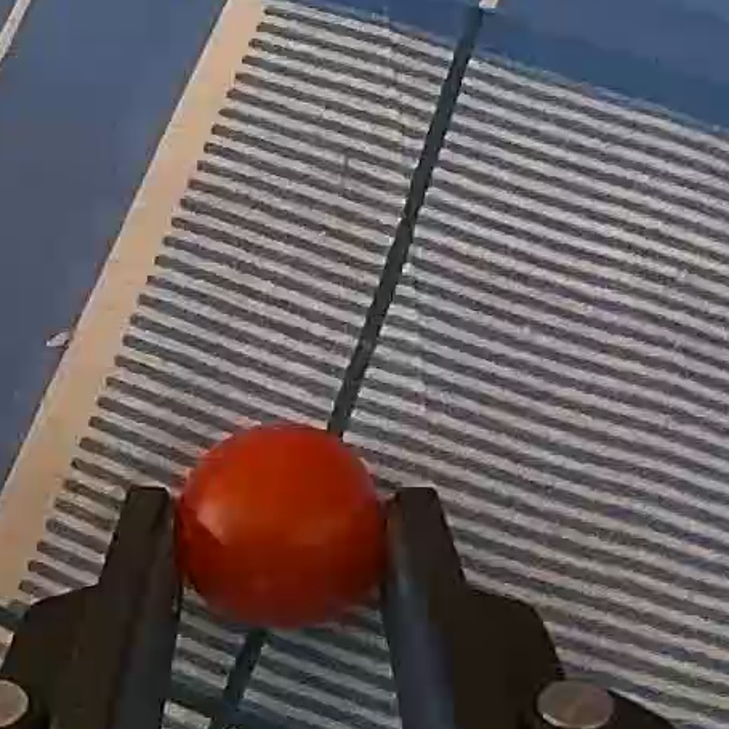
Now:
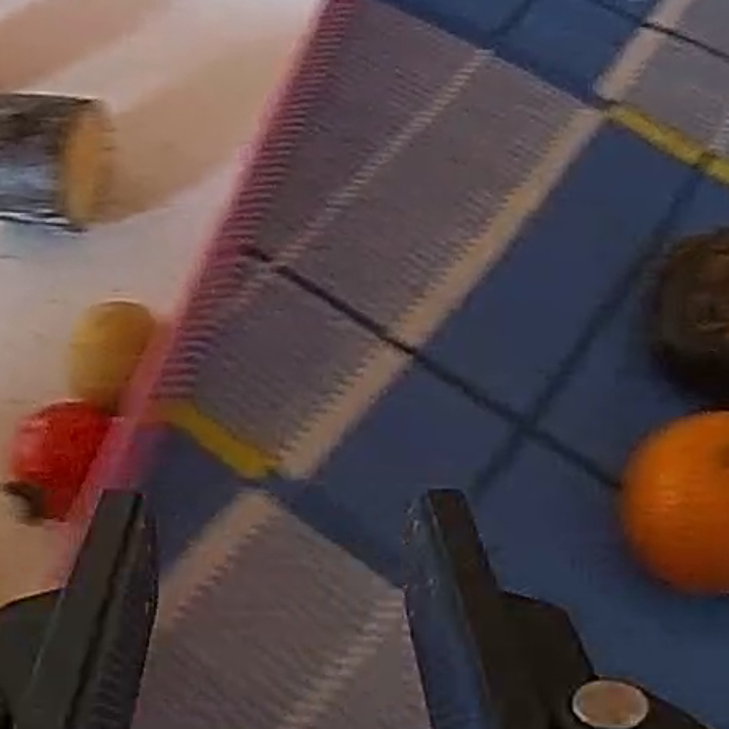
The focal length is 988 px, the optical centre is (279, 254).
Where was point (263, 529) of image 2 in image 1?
out of view
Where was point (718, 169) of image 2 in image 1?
out of view
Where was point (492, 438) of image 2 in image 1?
out of view
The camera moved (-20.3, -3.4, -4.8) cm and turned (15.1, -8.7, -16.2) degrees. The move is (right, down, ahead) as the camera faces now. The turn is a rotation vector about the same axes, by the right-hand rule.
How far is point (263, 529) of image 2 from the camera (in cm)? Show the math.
Match in image 1: out of view, so can't triangulate
Depth ≈ 21.3 cm
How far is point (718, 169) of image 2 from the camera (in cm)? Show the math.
Match in image 1: out of view, so can't triangulate
Depth ≈ 27.2 cm
